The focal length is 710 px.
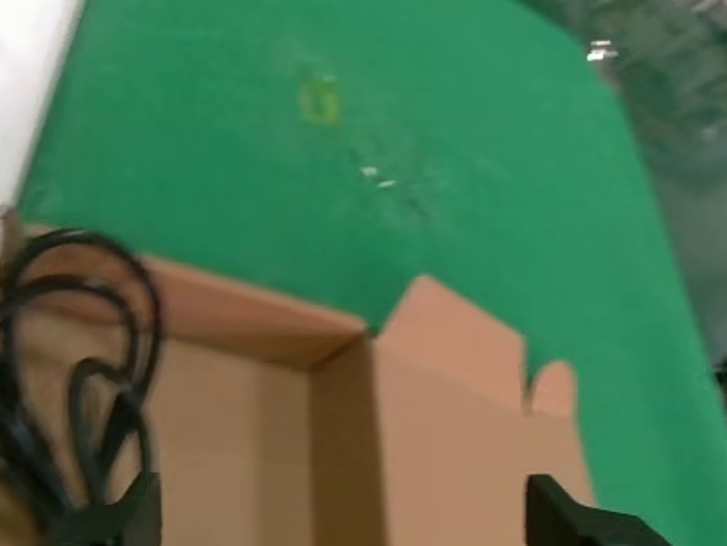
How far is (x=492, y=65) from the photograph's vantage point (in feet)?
2.29

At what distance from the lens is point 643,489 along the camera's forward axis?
54.3 centimetres

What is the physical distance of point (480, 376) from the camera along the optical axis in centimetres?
44.5

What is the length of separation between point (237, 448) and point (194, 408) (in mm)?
29

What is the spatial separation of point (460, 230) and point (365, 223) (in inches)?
3.80

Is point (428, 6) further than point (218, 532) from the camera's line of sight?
Yes

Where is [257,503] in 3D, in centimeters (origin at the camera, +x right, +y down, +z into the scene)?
(-5.2, 11.2, 34.7)

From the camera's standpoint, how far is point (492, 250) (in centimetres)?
56.2

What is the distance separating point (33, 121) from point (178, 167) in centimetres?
8.5

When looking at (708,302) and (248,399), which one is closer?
(248,399)

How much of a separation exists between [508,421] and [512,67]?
399 millimetres

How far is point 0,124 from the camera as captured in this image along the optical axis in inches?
13.84

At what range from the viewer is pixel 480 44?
705 millimetres

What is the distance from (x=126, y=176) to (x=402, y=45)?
324 mm

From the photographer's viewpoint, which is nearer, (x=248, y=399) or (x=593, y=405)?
(x=248, y=399)

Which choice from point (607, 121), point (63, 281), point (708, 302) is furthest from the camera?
point (708, 302)

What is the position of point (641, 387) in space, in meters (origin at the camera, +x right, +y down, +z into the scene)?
(0.225, 0.092, 0.602)

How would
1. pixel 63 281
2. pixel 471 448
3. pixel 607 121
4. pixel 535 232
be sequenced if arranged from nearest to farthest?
pixel 63 281 < pixel 471 448 < pixel 535 232 < pixel 607 121

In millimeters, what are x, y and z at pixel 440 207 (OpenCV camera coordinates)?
(58, -51, 544)

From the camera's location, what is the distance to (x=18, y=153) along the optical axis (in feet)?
1.15

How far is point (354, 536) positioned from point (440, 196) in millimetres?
286

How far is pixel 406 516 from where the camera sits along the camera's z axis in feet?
1.11

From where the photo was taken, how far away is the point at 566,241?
24.97 inches
